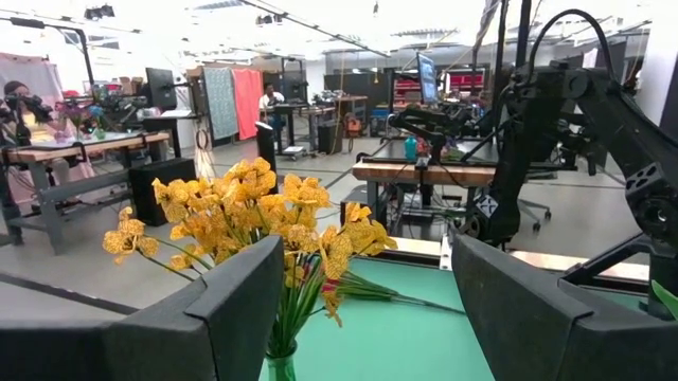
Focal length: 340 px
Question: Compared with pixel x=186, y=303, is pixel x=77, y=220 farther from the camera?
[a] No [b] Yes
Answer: b

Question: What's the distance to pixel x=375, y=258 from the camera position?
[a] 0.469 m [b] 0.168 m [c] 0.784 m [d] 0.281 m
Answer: c

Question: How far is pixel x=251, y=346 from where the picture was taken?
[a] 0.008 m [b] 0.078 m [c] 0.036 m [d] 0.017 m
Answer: b

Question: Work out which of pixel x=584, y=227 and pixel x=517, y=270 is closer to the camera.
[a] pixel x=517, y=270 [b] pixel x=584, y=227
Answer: a

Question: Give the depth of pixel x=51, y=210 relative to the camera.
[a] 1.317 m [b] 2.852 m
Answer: b

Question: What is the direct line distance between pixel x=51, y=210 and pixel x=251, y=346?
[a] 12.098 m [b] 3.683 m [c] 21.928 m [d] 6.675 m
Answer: b

